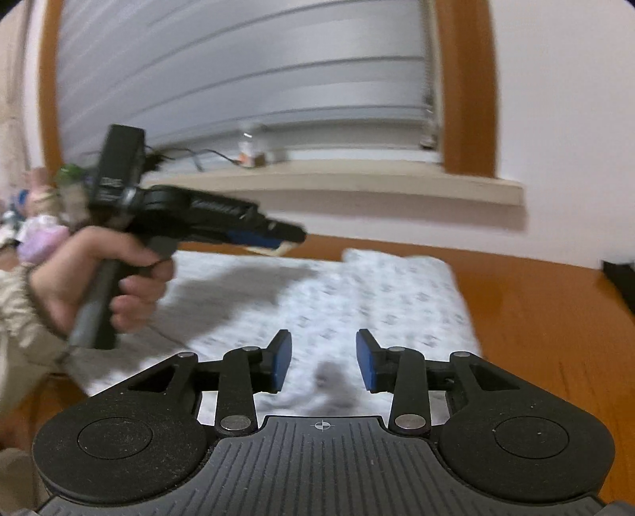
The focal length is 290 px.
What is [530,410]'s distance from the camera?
5.2cm

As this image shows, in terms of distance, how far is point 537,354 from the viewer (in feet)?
0.69

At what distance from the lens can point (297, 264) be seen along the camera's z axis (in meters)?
0.36

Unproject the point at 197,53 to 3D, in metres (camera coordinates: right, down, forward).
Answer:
(-0.270, -0.454, 0.471)

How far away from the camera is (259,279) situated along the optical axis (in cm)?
32.2

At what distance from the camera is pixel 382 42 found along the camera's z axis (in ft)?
1.23

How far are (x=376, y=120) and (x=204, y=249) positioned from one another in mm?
346

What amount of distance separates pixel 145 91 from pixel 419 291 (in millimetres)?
761

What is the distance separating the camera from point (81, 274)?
17.9 cm

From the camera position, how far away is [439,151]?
39.5 centimetres

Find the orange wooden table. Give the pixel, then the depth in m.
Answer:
(548,318), 0.251 m

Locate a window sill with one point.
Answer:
(356, 186)

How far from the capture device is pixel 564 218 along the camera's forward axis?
1.068 feet

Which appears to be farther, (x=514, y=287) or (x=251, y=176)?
(x=251, y=176)

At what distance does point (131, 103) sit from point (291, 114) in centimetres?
48.9

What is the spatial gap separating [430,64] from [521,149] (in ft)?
0.57

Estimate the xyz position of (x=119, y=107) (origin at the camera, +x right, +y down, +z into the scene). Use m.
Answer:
(-0.572, -0.446, 0.600)

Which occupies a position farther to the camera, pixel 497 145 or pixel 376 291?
pixel 497 145

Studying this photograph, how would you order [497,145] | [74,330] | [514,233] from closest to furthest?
[74,330] → [497,145] → [514,233]
